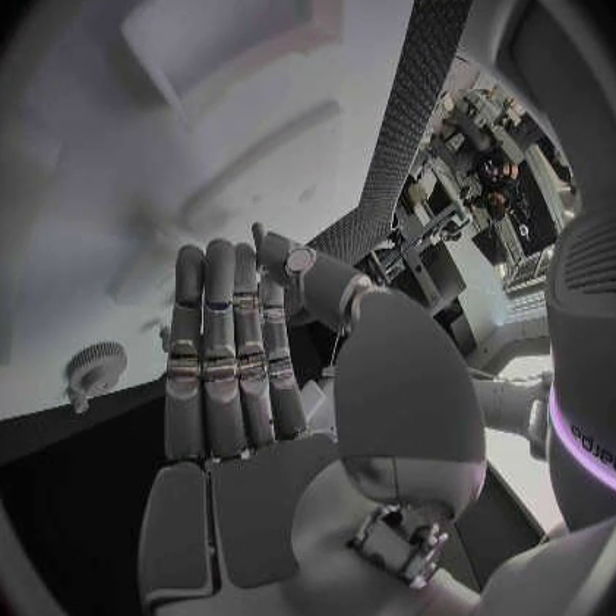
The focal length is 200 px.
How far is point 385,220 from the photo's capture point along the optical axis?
42.6 cm

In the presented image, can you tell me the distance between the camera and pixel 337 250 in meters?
0.393

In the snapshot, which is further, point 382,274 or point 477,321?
point 477,321

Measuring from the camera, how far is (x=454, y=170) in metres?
1.838

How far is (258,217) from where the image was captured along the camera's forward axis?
149 mm

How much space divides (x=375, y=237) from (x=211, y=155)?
49.2cm

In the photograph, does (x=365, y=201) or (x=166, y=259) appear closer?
(x=166, y=259)

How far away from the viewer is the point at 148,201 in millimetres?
76

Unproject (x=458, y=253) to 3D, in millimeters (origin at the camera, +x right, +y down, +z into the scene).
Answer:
(2467, -748, 2631)

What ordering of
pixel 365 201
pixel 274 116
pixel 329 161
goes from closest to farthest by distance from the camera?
pixel 274 116 < pixel 329 161 < pixel 365 201

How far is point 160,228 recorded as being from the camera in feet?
0.307

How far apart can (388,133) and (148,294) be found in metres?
0.244

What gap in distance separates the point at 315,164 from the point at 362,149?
5.6 centimetres

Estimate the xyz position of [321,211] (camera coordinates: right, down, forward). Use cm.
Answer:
(1.5, -8.7, 21.2)

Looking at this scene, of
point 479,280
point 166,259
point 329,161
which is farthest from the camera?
point 479,280

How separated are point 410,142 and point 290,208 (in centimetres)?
17.3

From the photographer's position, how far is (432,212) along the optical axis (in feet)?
4.491

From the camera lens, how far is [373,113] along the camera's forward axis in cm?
12.3

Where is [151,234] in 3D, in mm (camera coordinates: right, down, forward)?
(-92, -36, 91)

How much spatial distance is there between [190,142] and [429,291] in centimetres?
126.2

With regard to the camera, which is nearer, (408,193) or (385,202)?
(385,202)

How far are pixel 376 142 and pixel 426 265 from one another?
1.213 metres

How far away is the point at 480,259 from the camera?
8.086 ft
